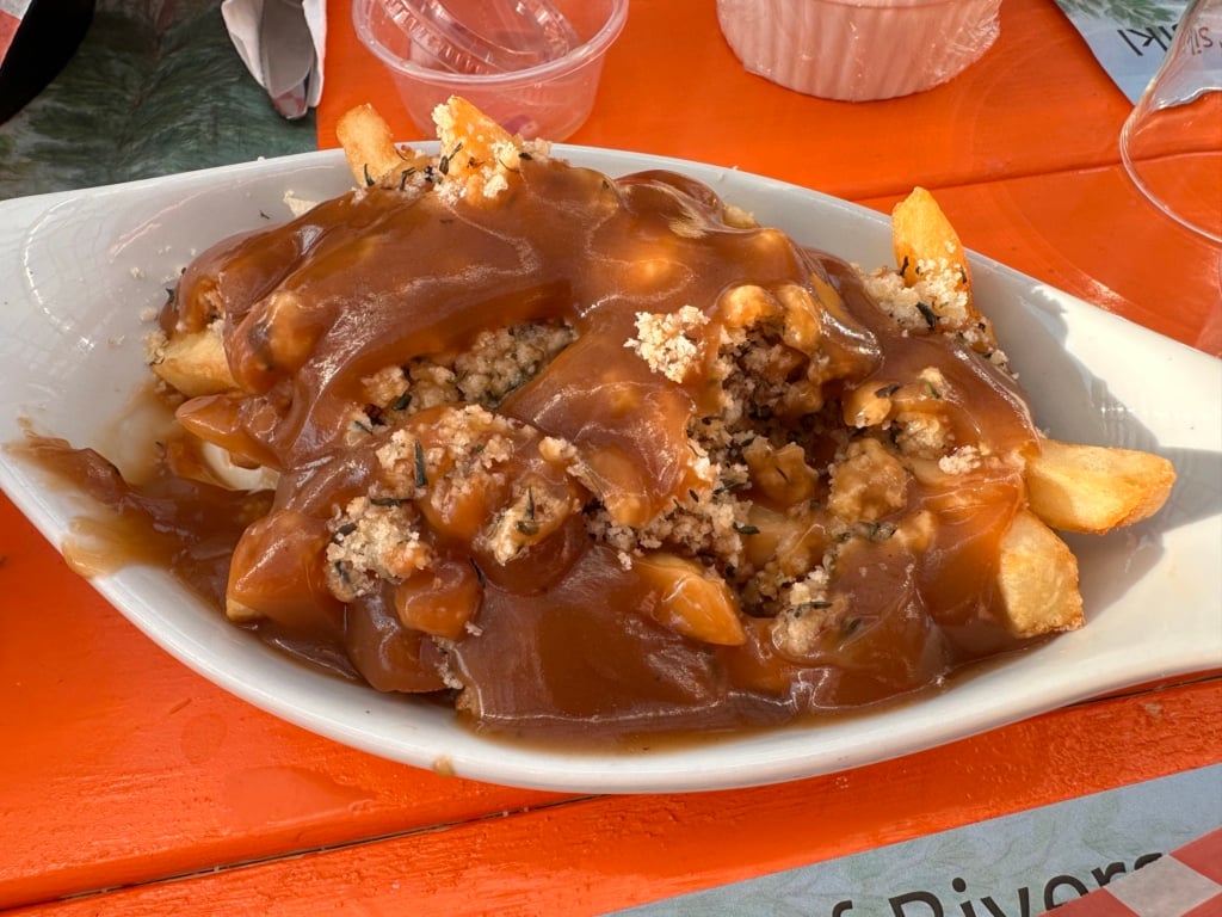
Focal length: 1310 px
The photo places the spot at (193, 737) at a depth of 0.282 m.
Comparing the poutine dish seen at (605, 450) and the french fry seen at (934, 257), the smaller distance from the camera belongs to the poutine dish.
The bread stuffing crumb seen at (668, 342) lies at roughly 0.237 m from the camera.
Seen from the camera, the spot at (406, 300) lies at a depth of 0.246 m.
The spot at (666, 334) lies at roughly 0.237 m from the camera.
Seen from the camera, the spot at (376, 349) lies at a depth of 0.245 m.
